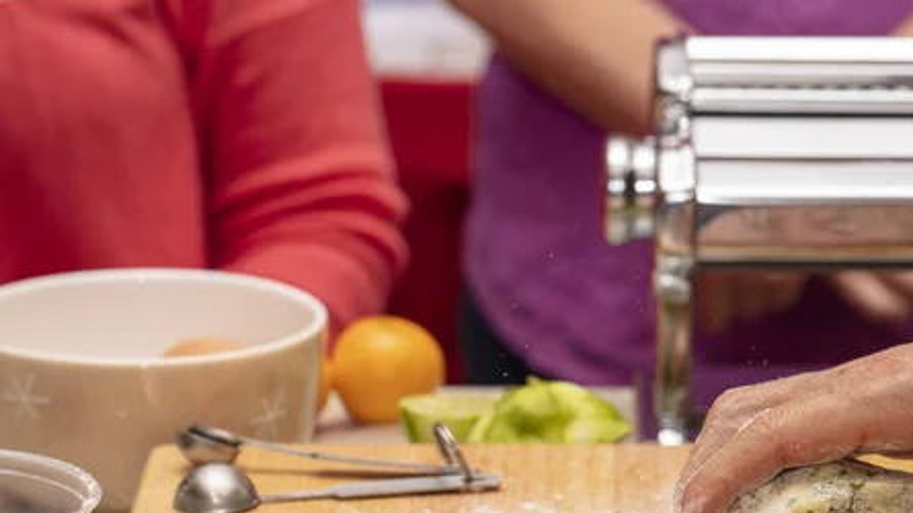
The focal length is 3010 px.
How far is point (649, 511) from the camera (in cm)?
116.3
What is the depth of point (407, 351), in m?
1.331
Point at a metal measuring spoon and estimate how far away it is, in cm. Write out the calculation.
Pixel: (245, 497)
Endpoints: (175, 493), (499, 485)
Size in the image = √((499 - 175)² + (493 - 485)²) = 324 px
Actual size ≈ 12.3 cm
Depth = focal length × actual size / size in the image = 3010 × 12.3 / 324 = 114.3 cm
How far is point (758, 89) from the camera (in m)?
1.260
